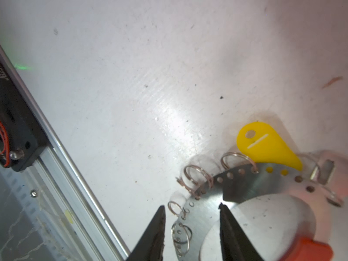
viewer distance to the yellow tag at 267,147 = 8.8cm
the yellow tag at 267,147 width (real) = 1.8cm
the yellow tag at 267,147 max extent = 4.5cm
